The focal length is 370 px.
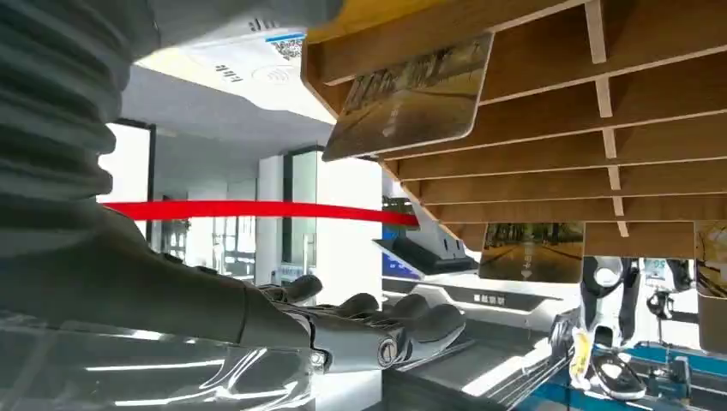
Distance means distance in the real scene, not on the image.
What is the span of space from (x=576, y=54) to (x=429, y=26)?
0.154 feet

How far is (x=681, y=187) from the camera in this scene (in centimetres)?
15.0

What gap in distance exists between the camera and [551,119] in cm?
14.1

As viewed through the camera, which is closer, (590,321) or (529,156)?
(529,156)

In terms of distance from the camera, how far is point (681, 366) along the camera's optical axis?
3.475 metres

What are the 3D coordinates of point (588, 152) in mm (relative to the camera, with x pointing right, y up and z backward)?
(92, 23, -151)

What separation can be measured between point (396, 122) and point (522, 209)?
0.406 feet

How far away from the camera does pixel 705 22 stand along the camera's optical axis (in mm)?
97

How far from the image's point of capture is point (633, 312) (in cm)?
171.4

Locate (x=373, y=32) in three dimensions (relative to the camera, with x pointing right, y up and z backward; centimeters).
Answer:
(0.4, 6.6, -13.8)

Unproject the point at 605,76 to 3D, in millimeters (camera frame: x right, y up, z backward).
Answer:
(72, 39, -109)

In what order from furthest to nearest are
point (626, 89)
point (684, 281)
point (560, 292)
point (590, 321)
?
point (560, 292) → point (684, 281) → point (590, 321) → point (626, 89)

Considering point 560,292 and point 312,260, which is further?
point 560,292

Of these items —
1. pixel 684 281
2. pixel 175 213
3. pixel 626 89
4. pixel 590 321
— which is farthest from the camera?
pixel 684 281

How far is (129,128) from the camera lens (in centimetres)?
298.1

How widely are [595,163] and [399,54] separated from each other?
0.294 feet

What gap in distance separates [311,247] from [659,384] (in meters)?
3.642

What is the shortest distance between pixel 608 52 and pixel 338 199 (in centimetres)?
367.3

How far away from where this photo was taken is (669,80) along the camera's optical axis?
0.121 meters

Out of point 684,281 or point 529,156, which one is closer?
point 529,156

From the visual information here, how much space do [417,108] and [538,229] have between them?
0.127 m

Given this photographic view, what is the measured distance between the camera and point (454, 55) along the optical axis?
11.3 centimetres

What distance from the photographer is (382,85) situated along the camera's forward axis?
0.128 m
